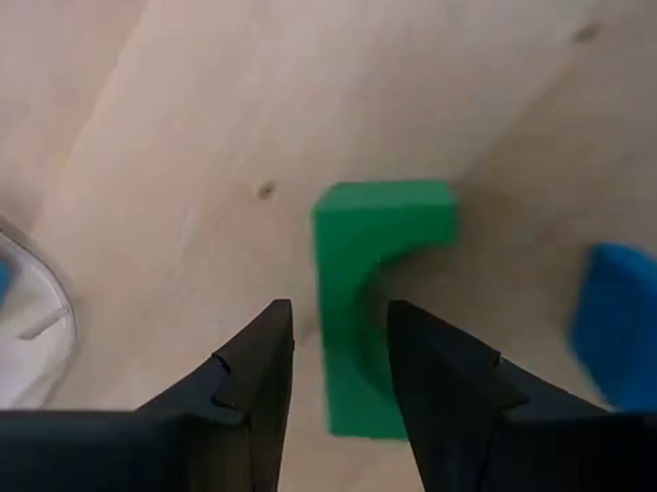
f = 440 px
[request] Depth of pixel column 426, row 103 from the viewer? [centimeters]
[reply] 11.6cm
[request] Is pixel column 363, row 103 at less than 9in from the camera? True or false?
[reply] true
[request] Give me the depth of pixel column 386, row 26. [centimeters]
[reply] 11.1cm
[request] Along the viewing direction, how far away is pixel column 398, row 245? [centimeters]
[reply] 9.8cm
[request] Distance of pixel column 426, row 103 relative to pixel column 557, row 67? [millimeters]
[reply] 31mm
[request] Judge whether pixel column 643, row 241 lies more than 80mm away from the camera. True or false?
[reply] true
